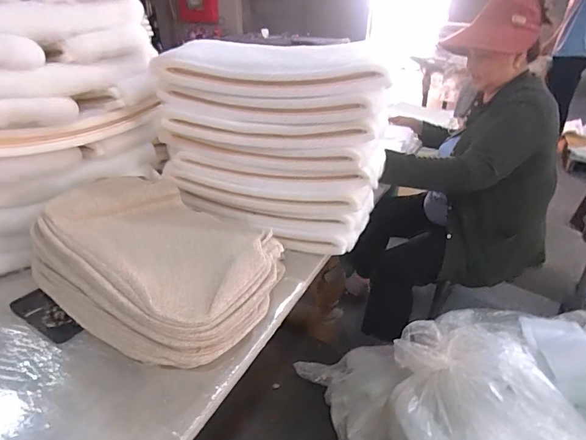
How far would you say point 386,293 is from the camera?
1.51 metres

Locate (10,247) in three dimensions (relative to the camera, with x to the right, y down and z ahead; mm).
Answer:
(-584, 57, 851)

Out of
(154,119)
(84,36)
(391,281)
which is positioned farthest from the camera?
(391,281)

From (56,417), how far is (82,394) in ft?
0.14

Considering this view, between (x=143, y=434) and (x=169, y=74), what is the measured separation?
0.64 metres

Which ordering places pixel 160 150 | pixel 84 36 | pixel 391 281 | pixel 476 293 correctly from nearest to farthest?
1. pixel 84 36
2. pixel 160 150
3. pixel 391 281
4. pixel 476 293

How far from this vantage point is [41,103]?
0.75 m

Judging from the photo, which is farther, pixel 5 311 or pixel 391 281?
pixel 391 281

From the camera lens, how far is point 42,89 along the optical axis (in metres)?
0.75

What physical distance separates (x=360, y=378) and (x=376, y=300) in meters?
0.34

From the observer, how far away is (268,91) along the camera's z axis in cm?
79.9

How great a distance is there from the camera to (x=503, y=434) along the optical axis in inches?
30.19

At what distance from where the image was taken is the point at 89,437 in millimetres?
560

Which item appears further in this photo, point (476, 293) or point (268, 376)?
point (476, 293)

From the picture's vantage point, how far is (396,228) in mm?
1730

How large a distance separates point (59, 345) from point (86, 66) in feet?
1.75

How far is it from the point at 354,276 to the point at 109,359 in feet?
4.46

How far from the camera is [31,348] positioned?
27.12 inches

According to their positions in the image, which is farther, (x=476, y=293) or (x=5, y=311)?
(x=476, y=293)

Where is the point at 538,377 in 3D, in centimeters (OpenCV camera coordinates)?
(49.7, 31.9, 83.3)

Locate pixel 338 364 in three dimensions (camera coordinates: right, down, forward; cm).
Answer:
(14.9, 47.4, 135.6)

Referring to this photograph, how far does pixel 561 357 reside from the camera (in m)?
0.95

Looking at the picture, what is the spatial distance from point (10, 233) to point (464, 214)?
1.28m
